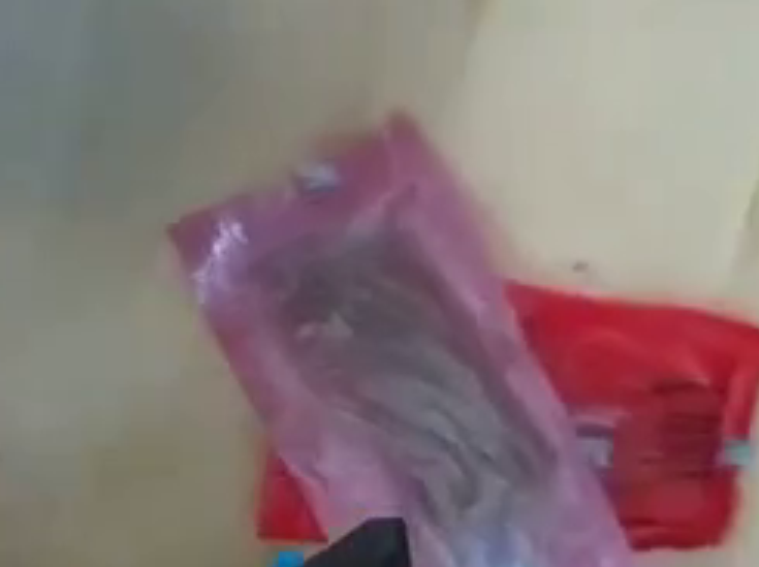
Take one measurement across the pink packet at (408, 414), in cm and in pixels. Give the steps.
Real size ≈ 5.6 cm
Edges: (293, 472), (532, 353)
Size in pixels = sqrt((532 - 293)^2 + (472 - 353)^2) = 267 px
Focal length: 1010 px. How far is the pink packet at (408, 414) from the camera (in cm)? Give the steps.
Depth = focal length * real size / size in pixels = 1010 * 5.6 / 267 = 21.2 cm
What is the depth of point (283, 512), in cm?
21.1
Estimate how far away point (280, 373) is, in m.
0.202
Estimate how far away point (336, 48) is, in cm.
18.8
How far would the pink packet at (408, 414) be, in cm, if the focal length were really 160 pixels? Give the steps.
Depth = focal length * real size / size in pixels = 160 * 5.6 / 267 = 3.4 cm
